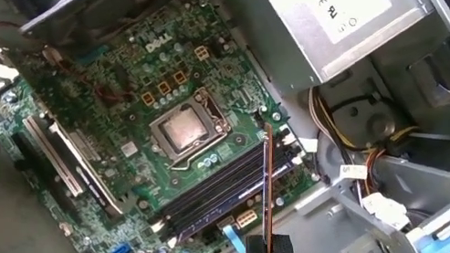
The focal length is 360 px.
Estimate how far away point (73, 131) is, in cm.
29.1
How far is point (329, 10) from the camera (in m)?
0.212
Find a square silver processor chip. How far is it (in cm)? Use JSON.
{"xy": [188, 129], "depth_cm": 35.0}
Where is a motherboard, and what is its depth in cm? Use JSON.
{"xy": [135, 136], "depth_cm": 35.3}
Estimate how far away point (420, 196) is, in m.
0.290
